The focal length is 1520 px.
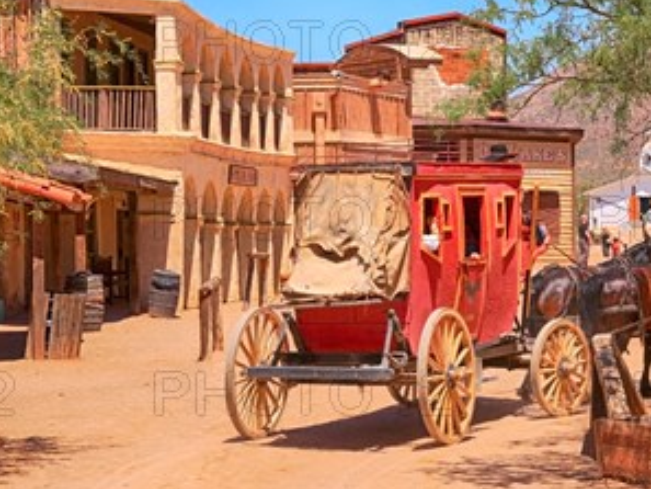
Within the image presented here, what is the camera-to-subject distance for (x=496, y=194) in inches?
612

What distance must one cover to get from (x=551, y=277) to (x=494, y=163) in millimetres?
2014

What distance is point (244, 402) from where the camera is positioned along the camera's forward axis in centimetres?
1453

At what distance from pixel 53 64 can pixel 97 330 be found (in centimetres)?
1440

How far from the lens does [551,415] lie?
16.1 metres

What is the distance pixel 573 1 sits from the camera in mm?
12496

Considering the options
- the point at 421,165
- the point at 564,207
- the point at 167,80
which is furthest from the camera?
the point at 564,207

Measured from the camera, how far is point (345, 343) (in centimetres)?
1458

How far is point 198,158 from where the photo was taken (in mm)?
34678

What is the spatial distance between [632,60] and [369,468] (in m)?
4.09

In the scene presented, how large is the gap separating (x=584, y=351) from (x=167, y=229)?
1788 centimetres

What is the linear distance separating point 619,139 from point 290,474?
4.07m

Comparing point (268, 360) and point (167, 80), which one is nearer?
point (268, 360)

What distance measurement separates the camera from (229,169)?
37.2 m

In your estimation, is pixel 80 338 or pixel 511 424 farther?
pixel 80 338

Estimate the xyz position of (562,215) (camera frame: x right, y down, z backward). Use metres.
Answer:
(7.39, -0.89, -47.44)

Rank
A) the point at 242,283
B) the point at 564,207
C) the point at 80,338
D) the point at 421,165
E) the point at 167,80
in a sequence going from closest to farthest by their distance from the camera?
1. the point at 421,165
2. the point at 80,338
3. the point at 167,80
4. the point at 242,283
5. the point at 564,207

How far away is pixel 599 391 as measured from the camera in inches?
509

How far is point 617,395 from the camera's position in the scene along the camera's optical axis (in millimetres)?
12592

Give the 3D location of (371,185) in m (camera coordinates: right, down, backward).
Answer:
(0.44, -0.56, -14.56)

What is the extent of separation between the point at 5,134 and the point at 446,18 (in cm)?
4081

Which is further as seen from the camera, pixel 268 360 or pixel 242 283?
pixel 242 283

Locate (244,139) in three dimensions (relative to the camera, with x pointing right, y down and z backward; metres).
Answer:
(-2.10, -2.73, -39.71)
